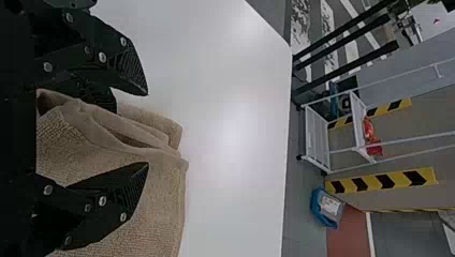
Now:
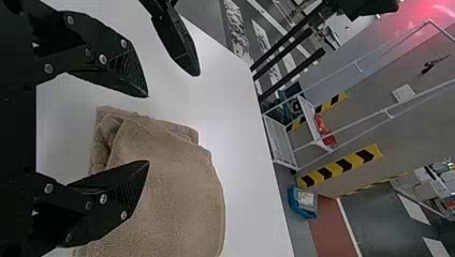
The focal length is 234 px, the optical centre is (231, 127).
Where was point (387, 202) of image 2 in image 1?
[428, 231]
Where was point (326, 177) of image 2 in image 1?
[360, 189]
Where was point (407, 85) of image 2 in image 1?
out of view
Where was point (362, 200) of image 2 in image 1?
[396, 221]
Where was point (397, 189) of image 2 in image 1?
[444, 218]
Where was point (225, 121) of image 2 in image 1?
[235, 116]
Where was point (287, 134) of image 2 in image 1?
[327, 131]
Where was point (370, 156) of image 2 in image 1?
[421, 181]
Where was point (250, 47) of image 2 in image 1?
[310, 27]
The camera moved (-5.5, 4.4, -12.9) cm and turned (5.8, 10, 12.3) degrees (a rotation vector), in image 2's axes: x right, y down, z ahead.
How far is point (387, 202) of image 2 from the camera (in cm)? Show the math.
Same point in image 1: (428, 231)
Lens distortion: small
Corrected for the turn = (428, 231) rotated by (-5.8, -10, -12.3) degrees = (390, 208)
Disparity in y = 208 − 202 = 6 px, too small to triangulate
Depth by eye ≈ 445.6 cm
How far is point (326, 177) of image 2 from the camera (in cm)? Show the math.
Same point in image 1: (360, 189)
Lens distortion: small
Corrected for the turn = (360, 189) rotated by (-5.8, -10, -12.3) degrees = (325, 185)
Disparity in y = 185 − 177 = 8 px, too small to triangulate
Depth by eye ≈ 216.7 cm
